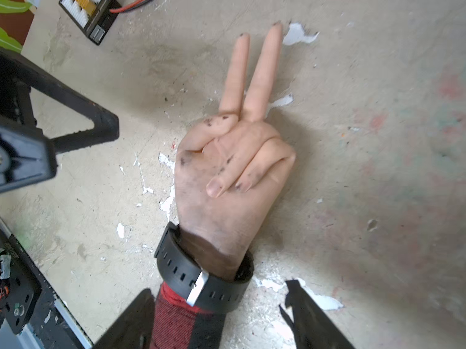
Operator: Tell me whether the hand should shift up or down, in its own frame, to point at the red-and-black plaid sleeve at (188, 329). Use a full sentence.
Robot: For pointing at the red-and-black plaid sleeve at (188, 329), the required vertical shift in the gripper's frame is down.
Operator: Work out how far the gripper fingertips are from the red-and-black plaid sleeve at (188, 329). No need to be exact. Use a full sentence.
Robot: The distance from the fingertips to the red-and-black plaid sleeve at (188, 329) is 0.06 m.
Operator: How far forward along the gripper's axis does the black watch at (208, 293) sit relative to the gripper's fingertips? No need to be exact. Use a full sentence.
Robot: The black watch at (208, 293) lies ahead of the gripper tips, along the gripper axis, by 0.02 m.
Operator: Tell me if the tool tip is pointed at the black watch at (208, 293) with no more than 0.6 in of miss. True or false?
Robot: false
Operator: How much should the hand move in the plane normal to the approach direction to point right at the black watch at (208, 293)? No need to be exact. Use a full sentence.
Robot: To line the gripper up with the black watch at (208, 293) in its own frame, it should move 0.01 m left and 0.03 m down.
